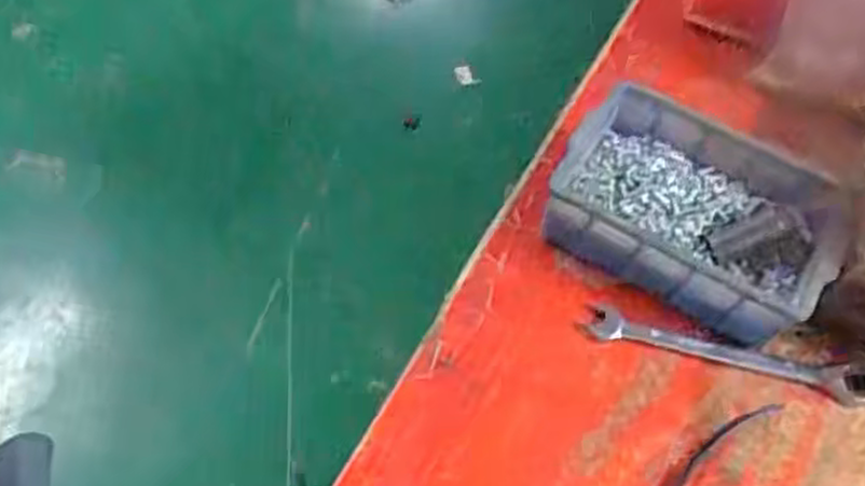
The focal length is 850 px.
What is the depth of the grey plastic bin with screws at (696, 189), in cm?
47.9
